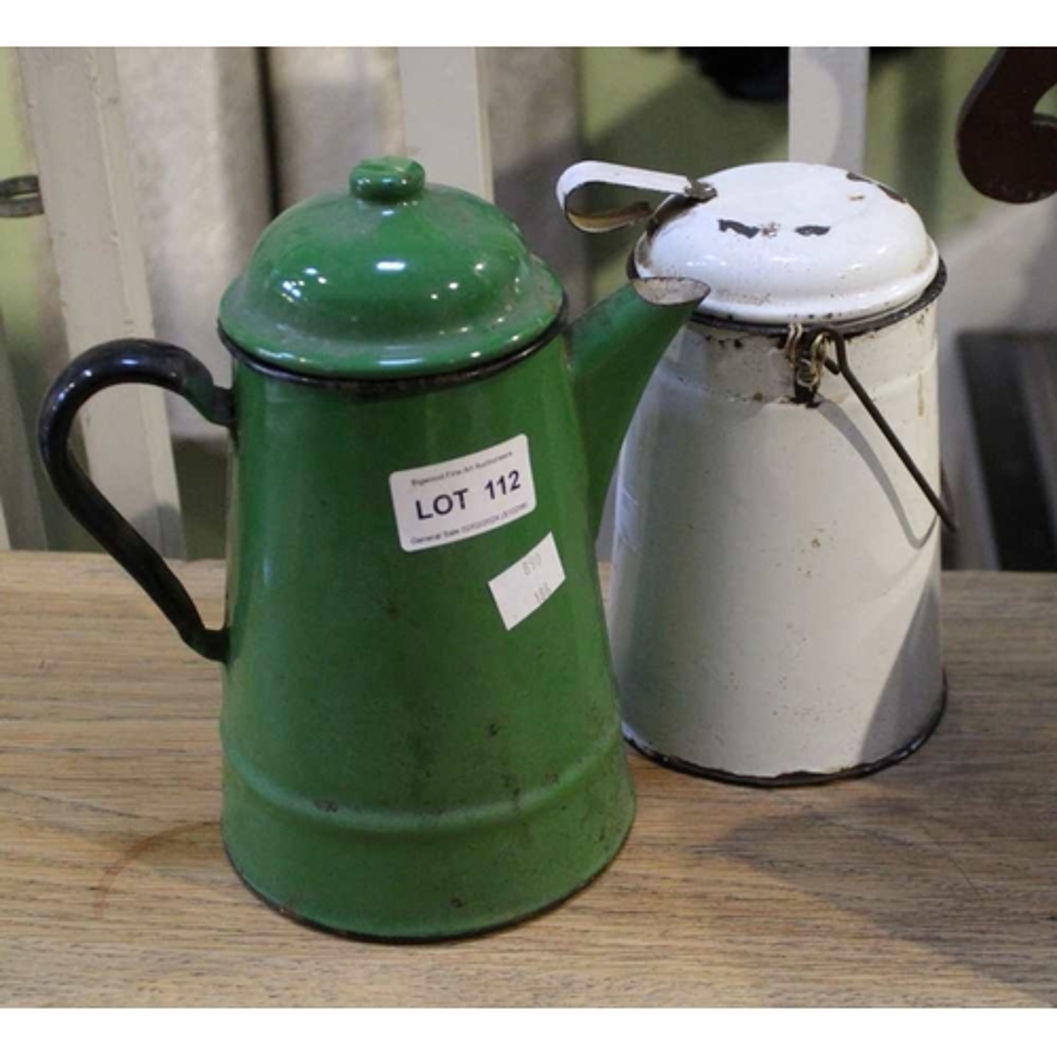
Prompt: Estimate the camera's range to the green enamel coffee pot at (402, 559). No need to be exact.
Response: around 30 in

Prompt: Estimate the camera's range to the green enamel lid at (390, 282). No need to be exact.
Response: around 30 in

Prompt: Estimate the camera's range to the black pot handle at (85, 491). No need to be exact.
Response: around 31 in

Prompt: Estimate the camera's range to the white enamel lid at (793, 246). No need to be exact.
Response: around 32 in

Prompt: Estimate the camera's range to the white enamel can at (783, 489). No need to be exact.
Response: around 33 in

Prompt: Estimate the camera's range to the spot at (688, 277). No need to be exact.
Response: around 32 in

